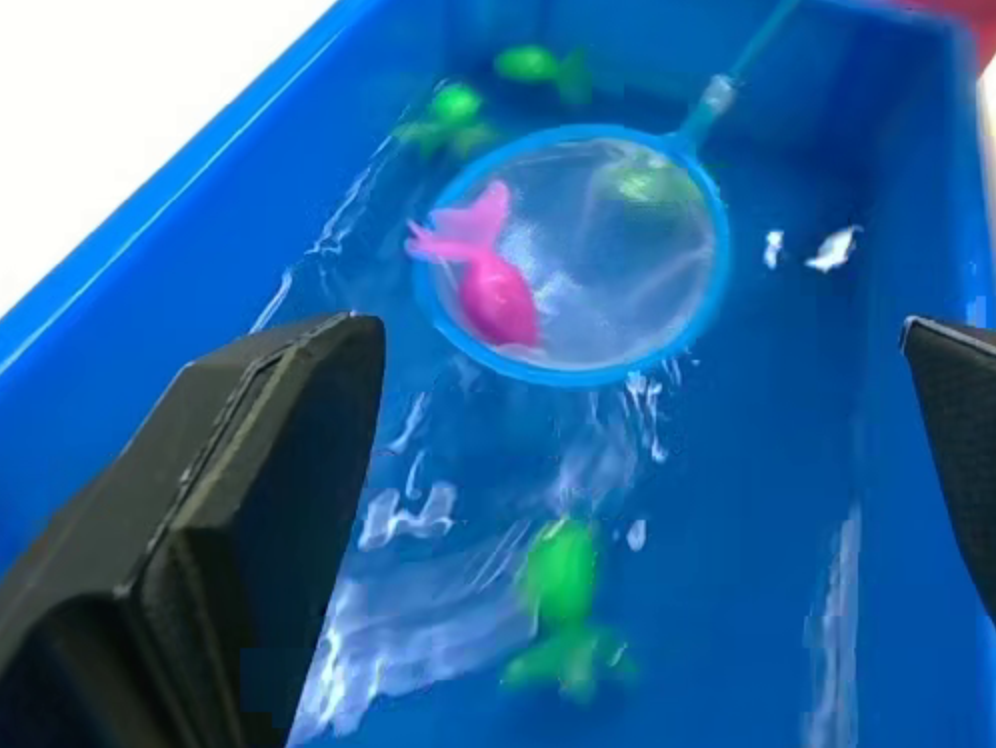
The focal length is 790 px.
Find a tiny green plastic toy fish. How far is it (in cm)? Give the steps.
Location: (573, 651)
Edges: (565, 694), (594, 538)
Size in the image = √((594 − 565)² + (694 − 538)²) = 159 px
Physical size ≈ 3.3 cm
Distance from the camera = focal length × physical size / size in the image = 790 × 3.3 / 159 = 16.4 cm
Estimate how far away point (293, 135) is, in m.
0.190
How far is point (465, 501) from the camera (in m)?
0.182
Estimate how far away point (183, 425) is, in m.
0.065
